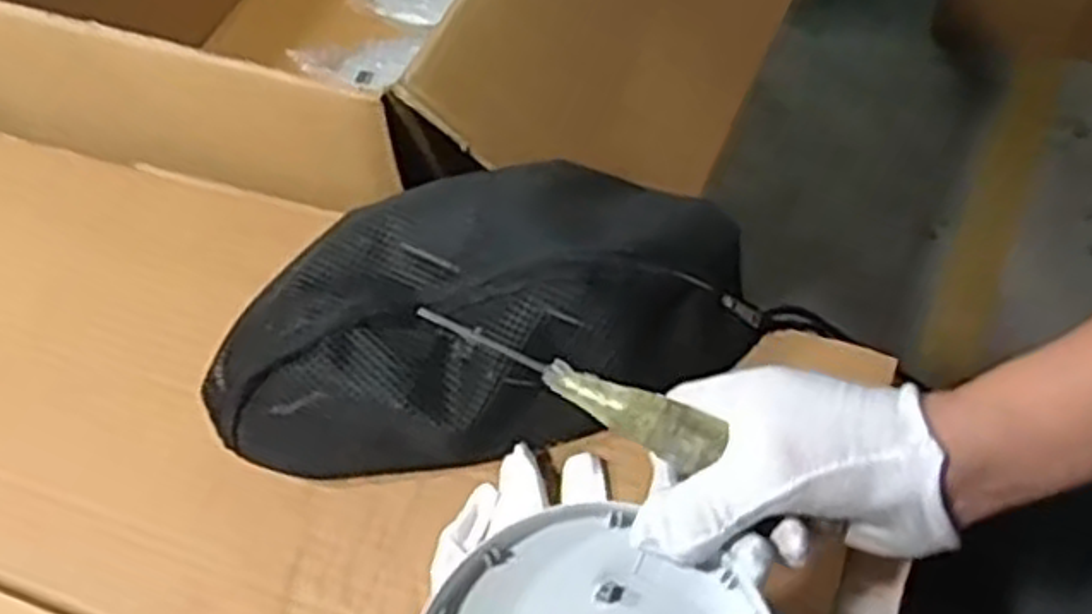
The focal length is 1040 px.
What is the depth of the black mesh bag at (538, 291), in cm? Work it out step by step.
Endpoints: (203, 384), (741, 255)
Actual size ~ 28.3 cm
Apparent size = sqrt((741 - 203)**2 + (384 - 255)**2) = 553 px
Distance from the camera = focal length * actual size / apparent size = 1040 * 28.3 / 553 = 53.2 cm
